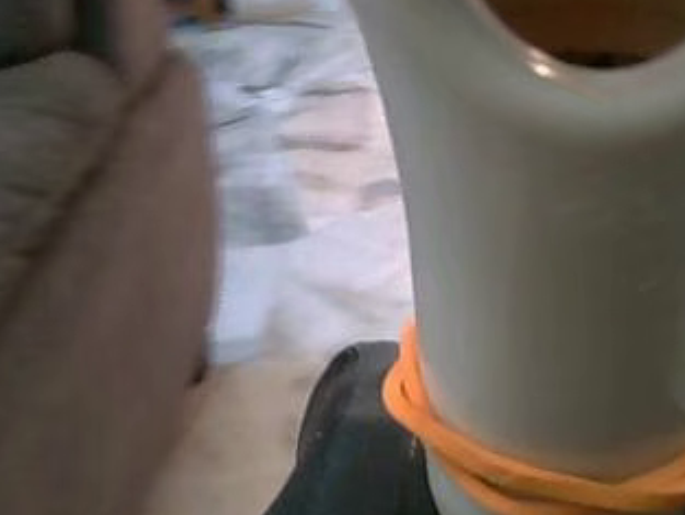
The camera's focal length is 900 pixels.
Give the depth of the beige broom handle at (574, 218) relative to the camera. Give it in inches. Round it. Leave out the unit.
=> 3
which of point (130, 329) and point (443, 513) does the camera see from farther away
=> point (130, 329)
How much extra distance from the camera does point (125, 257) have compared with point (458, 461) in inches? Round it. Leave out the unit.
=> 34
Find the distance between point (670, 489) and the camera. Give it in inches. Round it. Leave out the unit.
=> 2
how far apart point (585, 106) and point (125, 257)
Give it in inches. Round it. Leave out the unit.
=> 35
